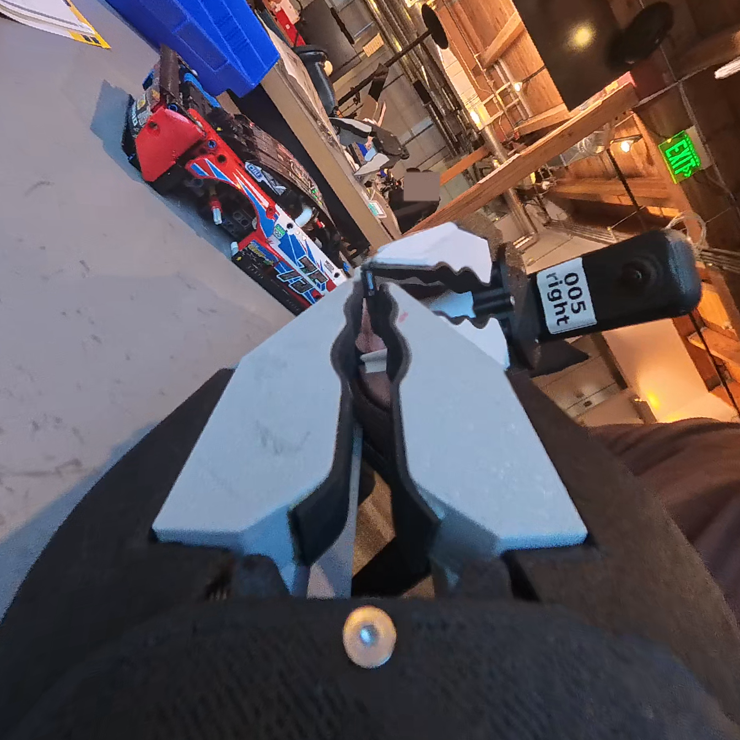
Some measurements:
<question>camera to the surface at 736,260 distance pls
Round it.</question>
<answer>142 in.</answer>
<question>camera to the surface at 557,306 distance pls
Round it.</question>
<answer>10 in.</answer>
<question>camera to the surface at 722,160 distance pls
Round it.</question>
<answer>136 in.</answer>
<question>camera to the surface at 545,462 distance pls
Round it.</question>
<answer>3 in.</answer>
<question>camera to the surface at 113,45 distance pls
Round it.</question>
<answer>14 in.</answer>
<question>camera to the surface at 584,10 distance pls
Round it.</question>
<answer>128 in.</answer>
